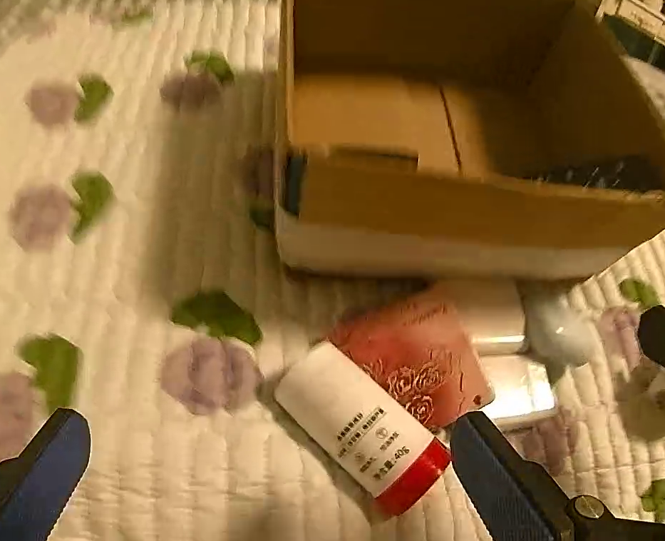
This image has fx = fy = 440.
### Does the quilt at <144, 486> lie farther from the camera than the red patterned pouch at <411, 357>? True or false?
false

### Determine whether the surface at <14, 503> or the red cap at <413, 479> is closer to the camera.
The surface at <14, 503>, it seems.

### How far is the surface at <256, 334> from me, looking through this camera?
Roughly 20.8 centimeters from the viewpoint.

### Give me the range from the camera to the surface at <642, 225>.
I'd estimate 18.6 centimeters.

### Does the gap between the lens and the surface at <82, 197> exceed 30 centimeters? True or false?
false

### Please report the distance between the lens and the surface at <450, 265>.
Around 21.4 centimeters.

